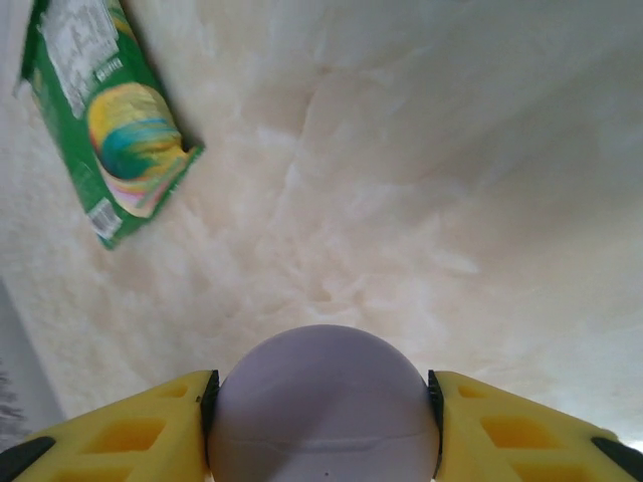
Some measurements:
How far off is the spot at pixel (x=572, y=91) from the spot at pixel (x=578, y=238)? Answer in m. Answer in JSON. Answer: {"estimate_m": 0.042}
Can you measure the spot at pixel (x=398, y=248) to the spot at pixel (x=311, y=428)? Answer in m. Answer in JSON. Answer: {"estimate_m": 0.095}
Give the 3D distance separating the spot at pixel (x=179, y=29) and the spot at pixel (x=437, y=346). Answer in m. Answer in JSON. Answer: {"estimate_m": 0.198}
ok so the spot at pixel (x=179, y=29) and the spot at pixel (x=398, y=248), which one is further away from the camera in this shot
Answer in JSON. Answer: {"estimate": "spot at pixel (x=179, y=29)"}
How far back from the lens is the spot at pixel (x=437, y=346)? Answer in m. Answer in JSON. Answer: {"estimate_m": 0.156}
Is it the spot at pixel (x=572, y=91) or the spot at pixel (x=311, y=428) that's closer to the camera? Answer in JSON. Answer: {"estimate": "spot at pixel (x=311, y=428)"}
